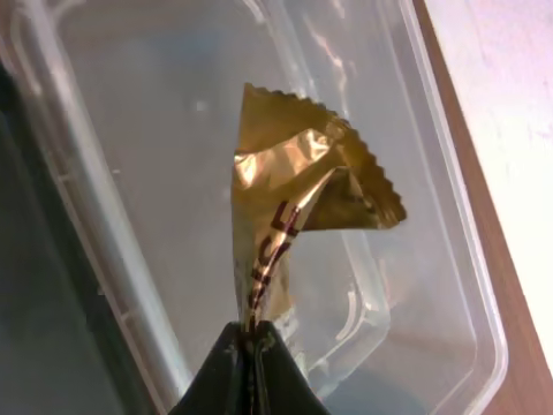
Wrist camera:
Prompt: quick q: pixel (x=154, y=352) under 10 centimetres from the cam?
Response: No.

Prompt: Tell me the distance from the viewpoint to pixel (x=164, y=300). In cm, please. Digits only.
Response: 21.8

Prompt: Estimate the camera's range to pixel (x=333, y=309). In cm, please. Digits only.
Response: 29.1

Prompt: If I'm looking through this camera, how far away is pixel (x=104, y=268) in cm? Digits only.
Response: 19.7

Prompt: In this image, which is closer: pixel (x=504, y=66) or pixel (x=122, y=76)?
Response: pixel (x=122, y=76)

